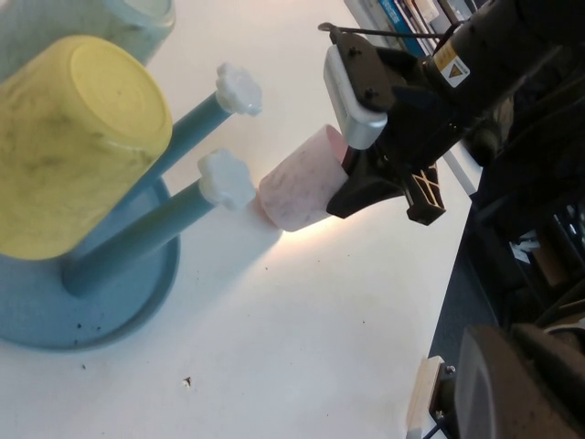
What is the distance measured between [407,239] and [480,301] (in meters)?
1.471

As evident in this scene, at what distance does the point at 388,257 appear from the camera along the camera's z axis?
26.44 inches

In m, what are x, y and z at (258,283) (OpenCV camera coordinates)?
(-0.026, 0.043, 0.458)

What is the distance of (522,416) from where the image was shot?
0.081 meters

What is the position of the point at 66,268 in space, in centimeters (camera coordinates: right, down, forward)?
(-12.9, 2.1, 32.4)

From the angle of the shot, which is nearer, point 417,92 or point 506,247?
point 417,92

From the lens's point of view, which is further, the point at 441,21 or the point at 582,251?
the point at 582,251

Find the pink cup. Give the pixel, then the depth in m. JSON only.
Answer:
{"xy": [301, 191], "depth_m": 0.465}

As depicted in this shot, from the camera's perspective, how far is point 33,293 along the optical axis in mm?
308

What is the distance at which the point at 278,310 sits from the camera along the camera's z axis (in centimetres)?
46.3

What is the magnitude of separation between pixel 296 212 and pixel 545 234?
1.705 meters

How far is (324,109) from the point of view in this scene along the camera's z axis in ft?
2.342

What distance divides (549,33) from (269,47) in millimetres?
392

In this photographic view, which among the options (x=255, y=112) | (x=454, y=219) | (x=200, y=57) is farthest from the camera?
(x=454, y=219)

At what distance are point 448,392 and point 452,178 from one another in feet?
1.705

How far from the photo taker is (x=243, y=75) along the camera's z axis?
0.318 meters

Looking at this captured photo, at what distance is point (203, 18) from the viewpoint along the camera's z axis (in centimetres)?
56.9

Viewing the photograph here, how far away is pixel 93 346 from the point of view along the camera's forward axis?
319 millimetres
